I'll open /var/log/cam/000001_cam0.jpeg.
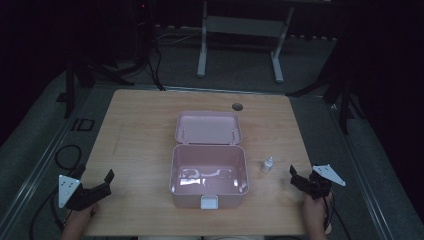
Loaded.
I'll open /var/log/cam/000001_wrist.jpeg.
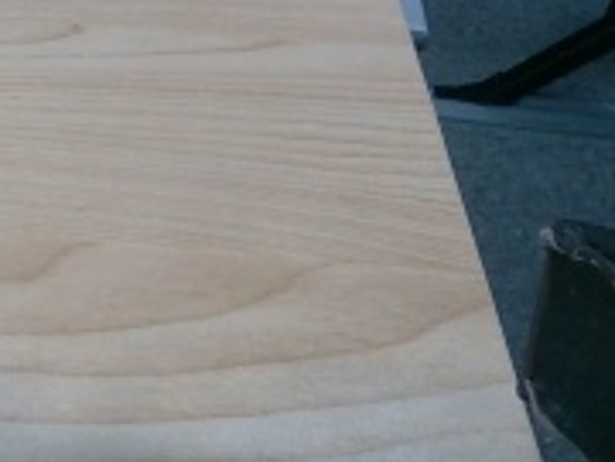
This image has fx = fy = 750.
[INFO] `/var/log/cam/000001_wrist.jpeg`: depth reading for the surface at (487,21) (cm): 153
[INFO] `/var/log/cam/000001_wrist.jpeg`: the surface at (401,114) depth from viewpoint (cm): 22
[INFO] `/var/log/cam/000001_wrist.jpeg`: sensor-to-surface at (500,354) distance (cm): 16
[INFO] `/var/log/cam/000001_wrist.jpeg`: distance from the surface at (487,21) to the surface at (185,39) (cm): 139
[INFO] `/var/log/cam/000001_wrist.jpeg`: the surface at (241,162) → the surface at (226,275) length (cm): 4
